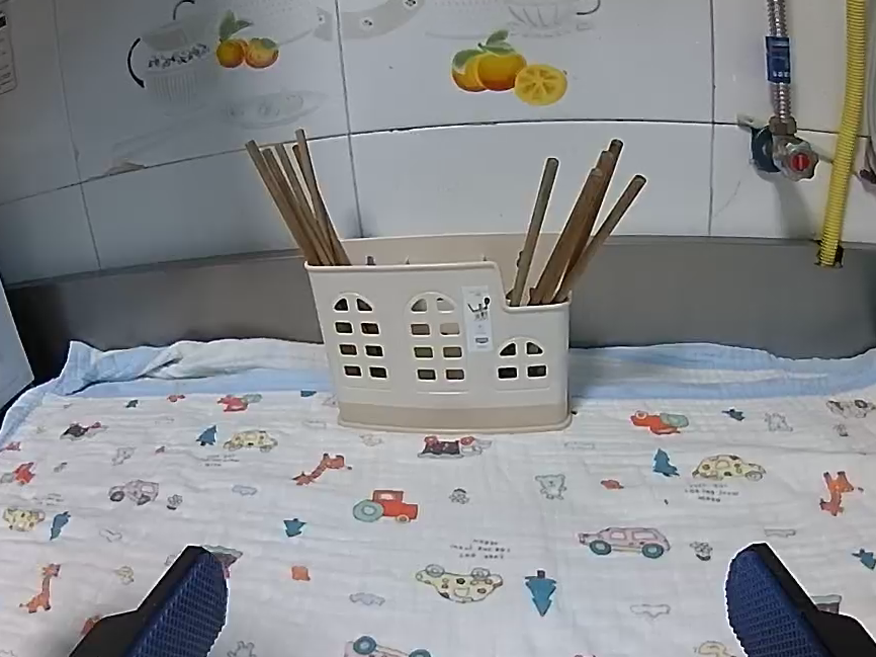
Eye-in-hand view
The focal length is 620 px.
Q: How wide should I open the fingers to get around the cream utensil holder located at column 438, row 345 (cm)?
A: Maybe 19 cm.
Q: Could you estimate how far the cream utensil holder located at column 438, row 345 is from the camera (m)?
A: 0.46 m, roughly.
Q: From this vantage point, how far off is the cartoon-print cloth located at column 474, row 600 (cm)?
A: Roughly 34 cm.
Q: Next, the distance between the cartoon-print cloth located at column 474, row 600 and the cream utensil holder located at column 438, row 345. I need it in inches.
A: Approximately 8 in.
